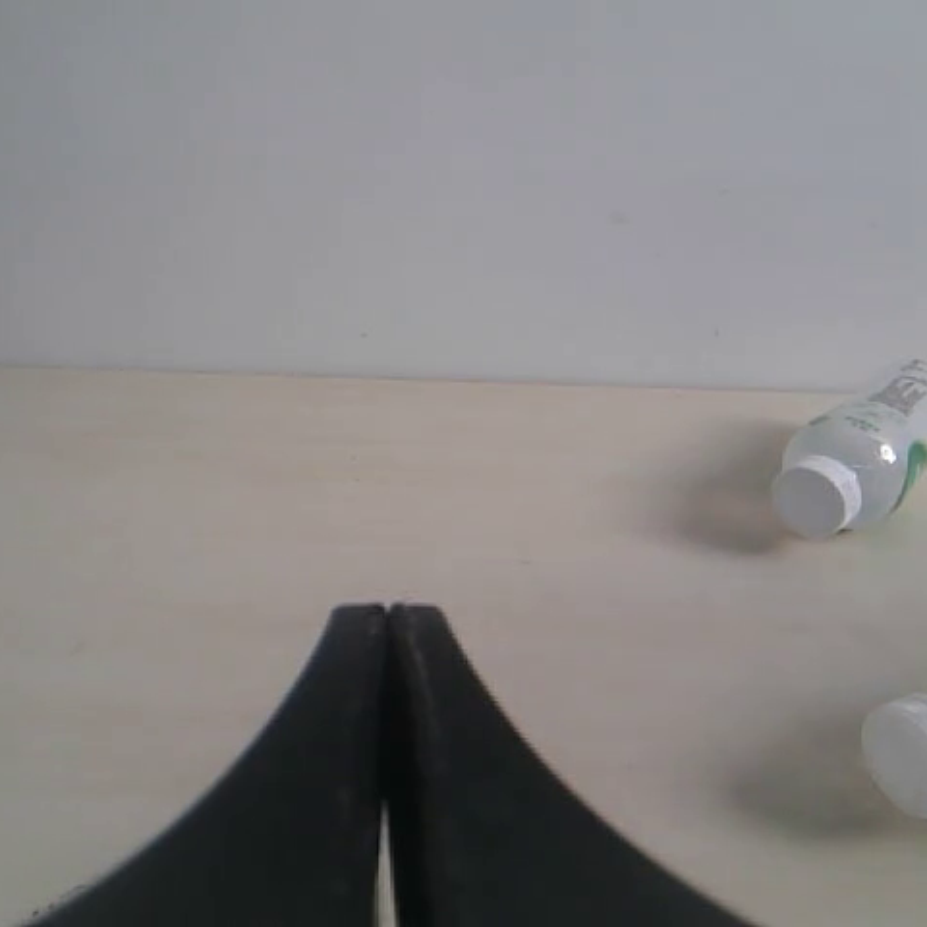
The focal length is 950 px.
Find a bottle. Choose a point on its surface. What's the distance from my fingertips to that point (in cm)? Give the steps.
Where the fingertips would meet: pixel (400, 673), depth: about 12.0 cm
Bottle: pixel (856, 462), depth: about 49.7 cm
Ahead = object depth - fingertip depth = 49.7 - 12.0 = 37.7 cm
Right of the fingertips: about 24.2 cm
Down from the fingertips: about -1.0 cm
Total distance = sqrt(ahead^2 + right^2 + down^2) = sqrt(37.7^2 + 24.2^2 + (-1.0)^2) = 44.8 cm
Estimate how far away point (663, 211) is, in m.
0.642
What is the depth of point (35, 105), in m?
0.617
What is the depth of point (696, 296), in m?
0.671
